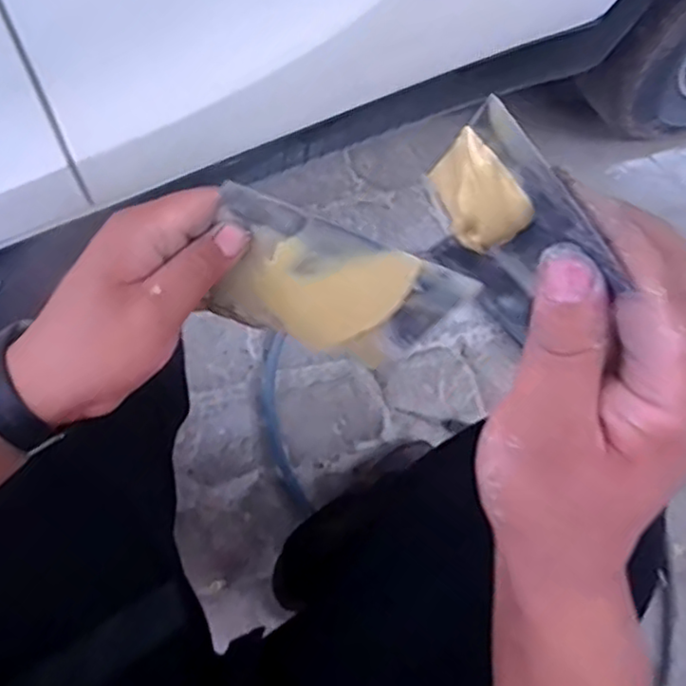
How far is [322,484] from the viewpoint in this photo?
94.1 cm

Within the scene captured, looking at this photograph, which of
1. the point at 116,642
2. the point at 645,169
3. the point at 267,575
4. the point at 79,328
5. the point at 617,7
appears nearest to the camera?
the point at 79,328

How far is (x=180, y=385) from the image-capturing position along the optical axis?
0.588m

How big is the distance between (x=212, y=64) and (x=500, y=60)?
1.222ft

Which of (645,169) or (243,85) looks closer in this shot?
(243,85)

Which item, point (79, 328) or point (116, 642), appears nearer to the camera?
point (79, 328)

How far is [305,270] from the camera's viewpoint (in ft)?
1.179

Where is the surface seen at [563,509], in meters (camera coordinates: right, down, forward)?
(0.077, 0.058, 0.255)

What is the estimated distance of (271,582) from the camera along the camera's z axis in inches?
34.74

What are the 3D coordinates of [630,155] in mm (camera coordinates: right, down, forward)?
(482, -319, 1180)

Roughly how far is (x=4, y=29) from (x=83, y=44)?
0.205 ft

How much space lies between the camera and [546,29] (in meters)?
0.765

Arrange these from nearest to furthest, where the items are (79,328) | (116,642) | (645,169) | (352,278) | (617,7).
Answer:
(79,328), (352,278), (116,642), (617,7), (645,169)

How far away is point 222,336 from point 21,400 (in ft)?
2.224

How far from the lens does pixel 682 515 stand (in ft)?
3.196

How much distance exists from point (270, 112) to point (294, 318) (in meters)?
0.371

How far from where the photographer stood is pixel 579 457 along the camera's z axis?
0.806 ft

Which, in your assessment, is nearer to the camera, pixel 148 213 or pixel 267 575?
pixel 148 213

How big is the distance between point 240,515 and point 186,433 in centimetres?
13.4

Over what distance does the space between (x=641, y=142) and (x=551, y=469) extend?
108.8 cm

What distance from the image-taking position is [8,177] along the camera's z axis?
0.576m

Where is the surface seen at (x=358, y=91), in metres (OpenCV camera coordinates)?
(0.015, -0.267, 0.715)

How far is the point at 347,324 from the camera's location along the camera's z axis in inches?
14.73
